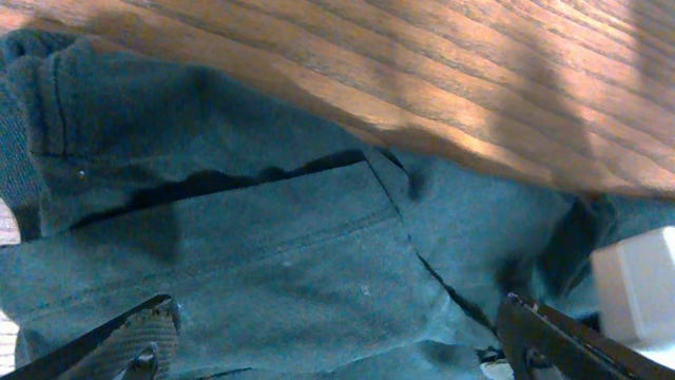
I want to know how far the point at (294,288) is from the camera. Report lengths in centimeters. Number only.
12.9

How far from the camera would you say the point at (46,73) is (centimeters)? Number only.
9.5

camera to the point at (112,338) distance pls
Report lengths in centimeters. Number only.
6.9

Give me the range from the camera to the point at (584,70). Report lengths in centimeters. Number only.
18.1

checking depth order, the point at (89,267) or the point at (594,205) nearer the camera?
point at (89,267)

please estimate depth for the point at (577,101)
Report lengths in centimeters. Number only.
18.4

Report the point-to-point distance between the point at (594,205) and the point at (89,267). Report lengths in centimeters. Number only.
24.7

